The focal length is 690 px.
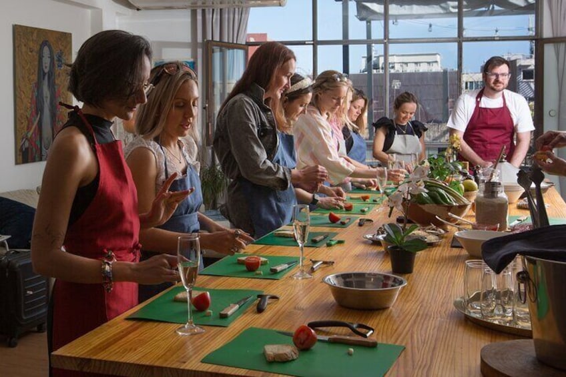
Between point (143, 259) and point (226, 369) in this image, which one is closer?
point (226, 369)

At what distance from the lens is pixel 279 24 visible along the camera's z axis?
9742 mm

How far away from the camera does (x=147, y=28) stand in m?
9.30

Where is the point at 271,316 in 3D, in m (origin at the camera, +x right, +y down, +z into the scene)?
(-0.03, 0.32, 1.72)

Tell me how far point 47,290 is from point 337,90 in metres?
2.38

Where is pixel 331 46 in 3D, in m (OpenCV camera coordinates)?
(0.66, -1.95, 9.51)

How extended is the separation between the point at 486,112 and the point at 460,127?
0.27 metres

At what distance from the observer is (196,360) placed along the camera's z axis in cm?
141

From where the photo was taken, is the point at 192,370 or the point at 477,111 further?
the point at 477,111

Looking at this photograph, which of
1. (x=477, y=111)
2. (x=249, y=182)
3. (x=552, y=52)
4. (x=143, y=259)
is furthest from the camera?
(x=552, y=52)

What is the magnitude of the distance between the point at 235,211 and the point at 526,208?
155 centimetres

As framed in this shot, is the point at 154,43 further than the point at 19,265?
Yes

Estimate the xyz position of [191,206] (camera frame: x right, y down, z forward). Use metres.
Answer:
(-0.36, 0.07, 2.69)

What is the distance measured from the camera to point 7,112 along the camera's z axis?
668cm

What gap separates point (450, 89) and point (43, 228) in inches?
321

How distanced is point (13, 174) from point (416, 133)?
162 inches

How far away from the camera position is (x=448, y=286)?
202cm

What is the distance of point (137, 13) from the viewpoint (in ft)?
30.3

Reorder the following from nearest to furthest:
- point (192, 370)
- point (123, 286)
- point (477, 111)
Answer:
1. point (192, 370)
2. point (123, 286)
3. point (477, 111)

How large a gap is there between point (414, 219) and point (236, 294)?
4.78 feet

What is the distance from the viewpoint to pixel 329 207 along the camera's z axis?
12.3 ft

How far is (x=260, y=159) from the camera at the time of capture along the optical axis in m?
3.34

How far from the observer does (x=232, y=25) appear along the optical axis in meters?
9.56
